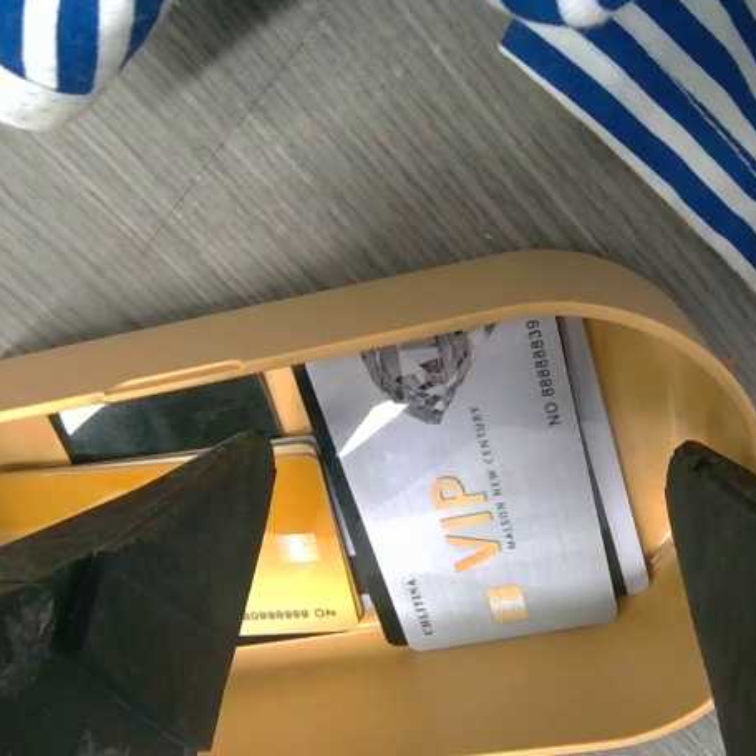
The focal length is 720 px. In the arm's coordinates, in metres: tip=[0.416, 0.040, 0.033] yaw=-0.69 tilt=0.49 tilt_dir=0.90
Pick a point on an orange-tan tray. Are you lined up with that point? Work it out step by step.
Orange-tan tray: at (582, 692)
Going straight down, the gripper lands at: (467, 427)
Error right in the picture ≈ 0.026 m
Error up in the picture ≈ -0.057 m
Picture right, in the arm's axes = (cos(yaw), sin(yaw)) = (cos(-0.69), sin(-0.69)) = (0.771, -0.637)
Picture up, in the arm's axes = (-sin(yaw), cos(yaw)) = (0.637, 0.771)
Move = error right * picture right + error up * picture up = 0.026 * (0.771, -0.637) + (-0.057) * (0.637, 0.771) = (-0.016, -0.061) m
New position = tip + move = (0.416, 0.040) + (-0.016, -0.061) = (0.400, -0.021) m
Distance to move = sqrt((-0.016)^2 + (-0.061)^2) = 0.063 m
Lined up (within 0.02 m)? 0.063 >= 0.02, so no
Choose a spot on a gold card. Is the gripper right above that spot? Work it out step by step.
Gold card: at (284, 566)
Going straight down, the gripper lands at: (467, 427)
Error right in the picture ≈ -0.045 m
Error up in the picture ≈ -0.040 m
Picture right, in the arm's axes = (cos(yaw), sin(yaw)) = (cos(-0.69), sin(-0.69)) = (0.771, -0.637)
Picture up, in the arm's axes = (-sin(yaw), cos(yaw)) = (0.637, 0.771)
Move = error right * picture right + error up * picture up = -0.045 * (0.771, -0.637) + (-0.040) * (0.637, 0.771) = (-0.060, -0.002) m
New position = tip + move = (0.416, 0.040) + (-0.060, -0.002) = (0.356, 0.038) m
Distance to move = sqrt((-0.060)^2 + (-0.002)^2) = 0.060 m
Lined up (within 0.02 m)? 0.060 >= 0.02, so no
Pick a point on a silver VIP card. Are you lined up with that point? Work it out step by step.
Silver VIP card: at (484, 491)
Going straight down, the gripper lands at: (467, 427)
Error right in the picture ≈ 0.004 m
Error up in the picture ≈ -0.016 m
Picture right, in the arm's axes = (cos(yaw), sin(yaw)) = (cos(-0.69), sin(-0.69)) = (0.771, -0.637)
Picture up, in the arm's axes = (-sin(yaw), cos(yaw)) = (0.637, 0.771)
Move = error right * picture right + error up * picture up = 0.004 * (0.771, -0.637) + (-0.016) * (0.637, 0.771) = (-0.007, -0.015) m
New position = tip + move = (0.416, 0.040) + (-0.007, -0.015) = (0.409, 0.025) m
Distance to move = sqrt((-0.007)^2 + (-0.015)^2) = 0.017 m
Lined up (within 0.02 m)? 0.017 < 0.02, so yes
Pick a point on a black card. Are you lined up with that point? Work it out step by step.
Black card: at (159, 416)
Going straight down, the gripper lands at: (467, 427)
Error right in the picture ≈ -0.072 m
Error up in the picture ≈ -0.001 m
Picture right, in the arm's axes = (cos(yaw), sin(yaw)) = (cos(-0.69), sin(-0.69)) = (0.771, -0.637)
Picture up, in the arm's axes = (-sin(yaw), cos(yaw)) = (0.637, 0.771)
Move = error right * picture right + error up * picture up = -0.072 * (0.771, -0.637) + (-0.001) * (0.637, 0.771) = (-0.056, 0.045) m
New position = tip + move = (0.416, 0.040) + (-0.056, 0.045) = (0.360, 0.085) m
Distance to move = sqrt((-0.056)^2 + 0.045^2) = 0.072 m
Lined up (within 0.02 m)? 0.072 >= 0.02, so no
